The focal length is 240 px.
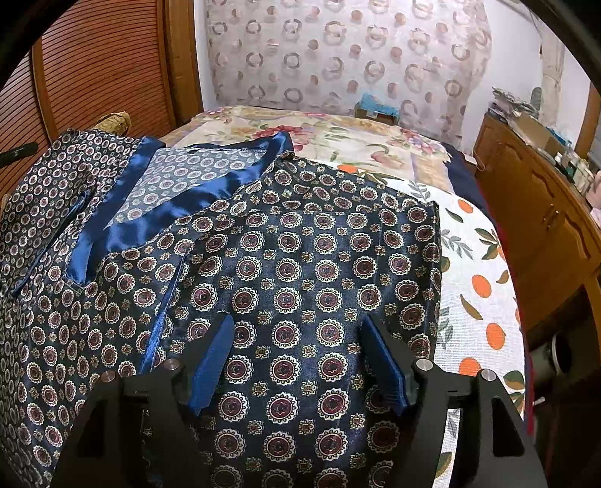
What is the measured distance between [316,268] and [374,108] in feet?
5.671

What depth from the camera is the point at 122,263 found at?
134 mm

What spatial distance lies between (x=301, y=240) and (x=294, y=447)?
0.385 ft

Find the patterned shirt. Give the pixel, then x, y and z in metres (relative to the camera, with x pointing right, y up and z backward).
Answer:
(300, 272), at (0.000, -0.016, -0.135)

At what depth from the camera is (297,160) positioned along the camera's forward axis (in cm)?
20.9

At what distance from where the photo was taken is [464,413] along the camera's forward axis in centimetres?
5.1

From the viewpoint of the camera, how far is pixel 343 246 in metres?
0.147

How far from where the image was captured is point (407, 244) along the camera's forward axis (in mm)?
141

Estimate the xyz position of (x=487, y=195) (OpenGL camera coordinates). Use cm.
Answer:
(133.7, 37.0, -128.8)

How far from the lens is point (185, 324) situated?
11.3cm

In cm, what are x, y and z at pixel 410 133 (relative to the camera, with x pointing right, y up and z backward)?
(54.9, 56.0, -100.7)

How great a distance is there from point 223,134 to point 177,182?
2.695ft

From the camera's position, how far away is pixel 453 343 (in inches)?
4.17

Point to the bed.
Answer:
[480,265]

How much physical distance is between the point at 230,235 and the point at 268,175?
0.067 m

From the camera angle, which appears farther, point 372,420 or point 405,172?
point 405,172

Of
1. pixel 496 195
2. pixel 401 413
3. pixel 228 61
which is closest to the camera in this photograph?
pixel 401 413

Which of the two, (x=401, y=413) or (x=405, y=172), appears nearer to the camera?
(x=401, y=413)

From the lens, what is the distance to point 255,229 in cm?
15.5
